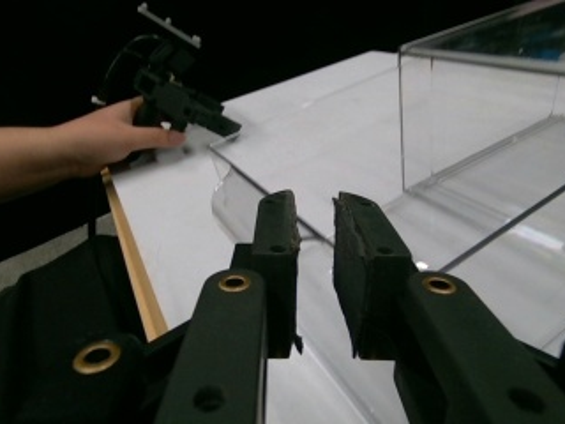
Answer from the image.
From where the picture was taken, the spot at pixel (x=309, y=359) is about 20.6 cm away.
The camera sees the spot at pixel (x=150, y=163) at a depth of 46.8 cm.
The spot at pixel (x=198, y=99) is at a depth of 52.5 cm.
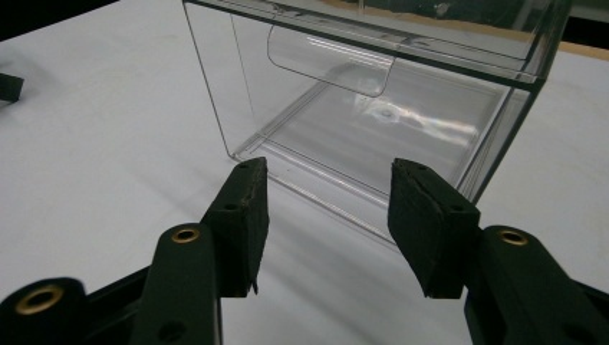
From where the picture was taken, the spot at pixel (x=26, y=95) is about 30.8 cm away.
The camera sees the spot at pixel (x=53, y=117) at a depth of 28.1 cm.
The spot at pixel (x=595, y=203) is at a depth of 19.3 cm.
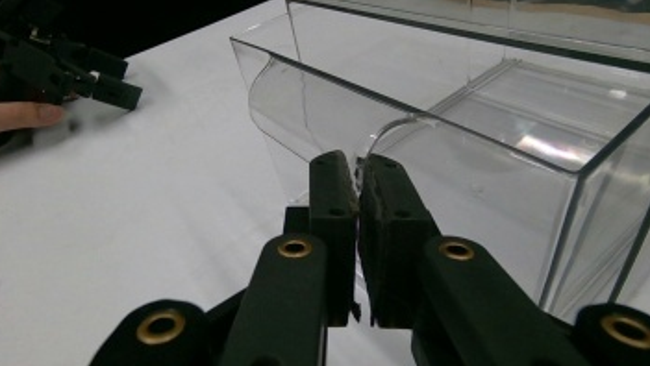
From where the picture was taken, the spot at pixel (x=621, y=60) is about 7.5 cm away.
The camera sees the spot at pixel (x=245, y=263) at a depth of 21.2 cm.
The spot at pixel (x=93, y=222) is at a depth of 26.3 cm.
